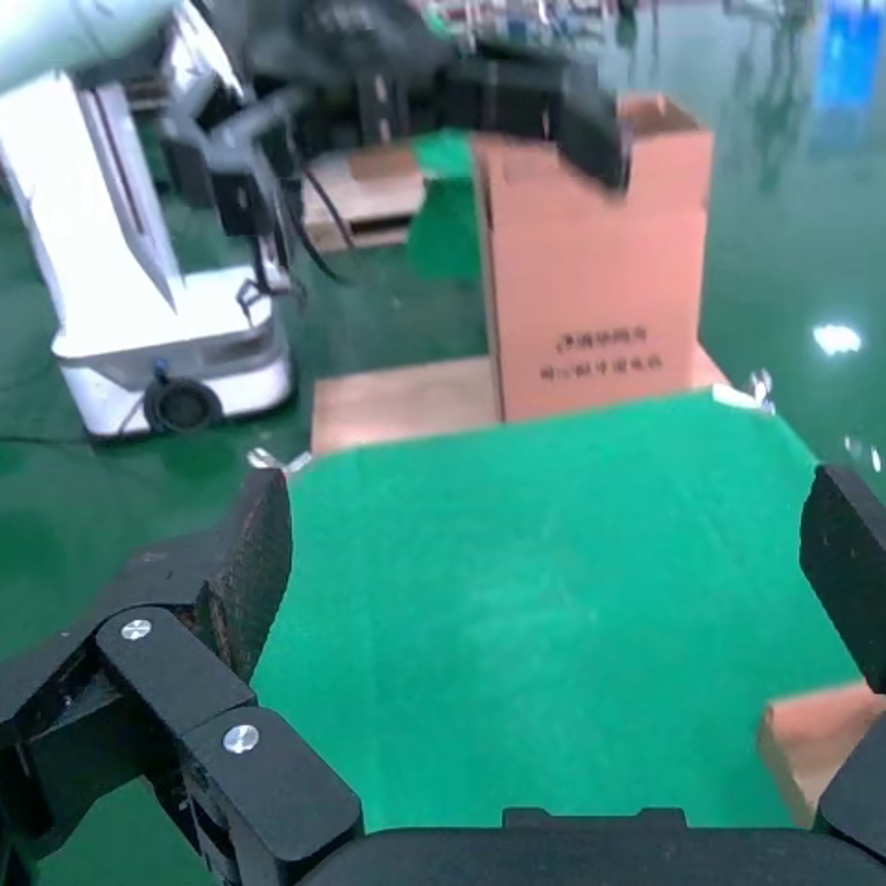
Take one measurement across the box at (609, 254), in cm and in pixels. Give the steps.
Physical size ≈ 35.8 cm
Opposite edges: (484, 268), (702, 244)
Size in the image = √((702 − 484)² + (268 − 244)²) = 219 px
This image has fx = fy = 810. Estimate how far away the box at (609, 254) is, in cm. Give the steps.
Distance from the camera = focal length × physical size / size in the image = 810 × 35.8 / 219 = 132.4 cm
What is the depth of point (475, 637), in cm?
68.3
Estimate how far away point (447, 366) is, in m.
2.150
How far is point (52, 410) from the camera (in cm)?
228.6
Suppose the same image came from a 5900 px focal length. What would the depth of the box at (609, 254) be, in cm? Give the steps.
Distance from the camera = focal length × physical size / size in the image = 5900 × 35.8 / 219 = 964.5 cm
